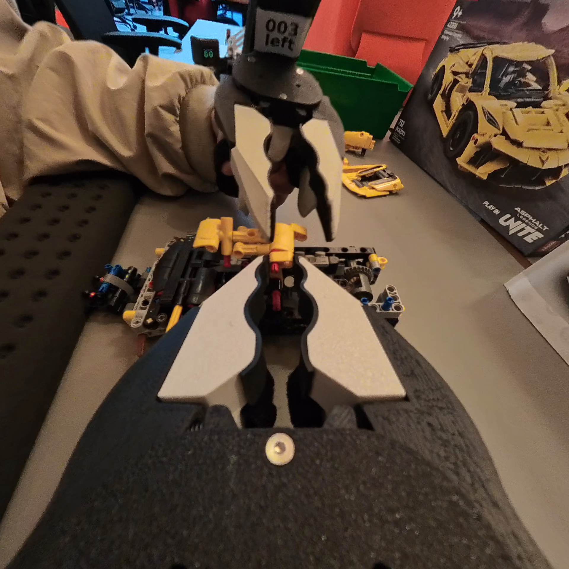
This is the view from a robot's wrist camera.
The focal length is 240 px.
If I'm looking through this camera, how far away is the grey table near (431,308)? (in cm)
The grey table near (431,308) sits about 25.4 centimetres away.
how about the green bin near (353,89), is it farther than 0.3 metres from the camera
yep
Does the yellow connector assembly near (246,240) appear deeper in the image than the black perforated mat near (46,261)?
nope
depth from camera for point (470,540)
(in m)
About 0.039 metres from the camera.
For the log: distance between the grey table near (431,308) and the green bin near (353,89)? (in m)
Around 0.454 metres.
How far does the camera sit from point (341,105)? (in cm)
Roughly 48.4 centimetres from the viewpoint.
